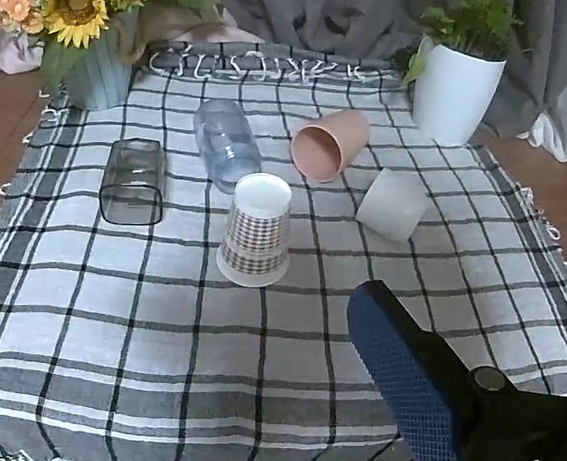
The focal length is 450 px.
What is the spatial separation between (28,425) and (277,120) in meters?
0.515

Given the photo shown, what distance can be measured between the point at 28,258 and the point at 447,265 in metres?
0.451

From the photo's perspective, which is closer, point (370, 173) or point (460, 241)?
point (460, 241)

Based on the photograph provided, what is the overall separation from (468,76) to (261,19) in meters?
0.368

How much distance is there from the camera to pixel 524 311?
1.488 ft

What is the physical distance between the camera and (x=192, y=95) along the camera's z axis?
0.672 m

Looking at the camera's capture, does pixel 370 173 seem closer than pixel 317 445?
No

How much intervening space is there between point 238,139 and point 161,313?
22.3 centimetres

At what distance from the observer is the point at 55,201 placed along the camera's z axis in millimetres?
465

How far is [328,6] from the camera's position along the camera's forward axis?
0.682 m

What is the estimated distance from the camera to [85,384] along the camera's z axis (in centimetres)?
32.9

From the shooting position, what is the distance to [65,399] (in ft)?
1.033

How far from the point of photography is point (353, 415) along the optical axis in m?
0.354

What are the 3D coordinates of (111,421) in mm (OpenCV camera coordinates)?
(-124, 155, 313)

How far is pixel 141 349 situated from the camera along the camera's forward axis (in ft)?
1.195

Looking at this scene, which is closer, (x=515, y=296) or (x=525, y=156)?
(x=515, y=296)

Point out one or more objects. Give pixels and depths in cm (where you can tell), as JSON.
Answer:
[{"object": "white potted green plant", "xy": [462, 70], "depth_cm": 57.4}, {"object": "pink cup", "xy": [330, 145], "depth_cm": 56.1}, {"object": "brown houndstooth band", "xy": [257, 231]}, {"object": "smoky clear square tumbler", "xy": [134, 181]}, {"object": "clear plastic cup", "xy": [227, 143]}, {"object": "pale grey cup", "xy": [392, 205], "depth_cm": 47.2}]

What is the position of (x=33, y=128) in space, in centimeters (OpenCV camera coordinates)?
(-35.9, -14.3, 56.5)
